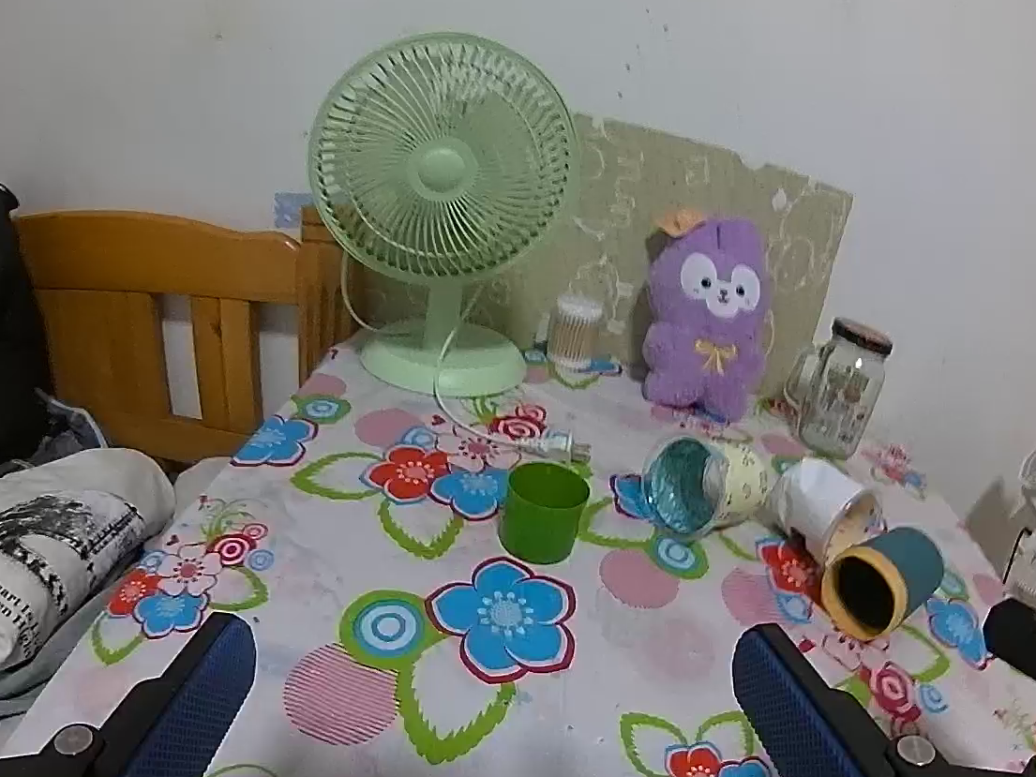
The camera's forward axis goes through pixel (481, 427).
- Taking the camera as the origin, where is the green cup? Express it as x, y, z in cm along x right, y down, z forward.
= (3.2, 3.5, 33.8)
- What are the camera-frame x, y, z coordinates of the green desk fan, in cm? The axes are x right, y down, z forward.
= (-3.6, -18.8, 42.3)
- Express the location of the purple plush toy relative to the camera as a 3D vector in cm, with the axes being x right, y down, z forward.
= (22.7, -14.1, 55.1)
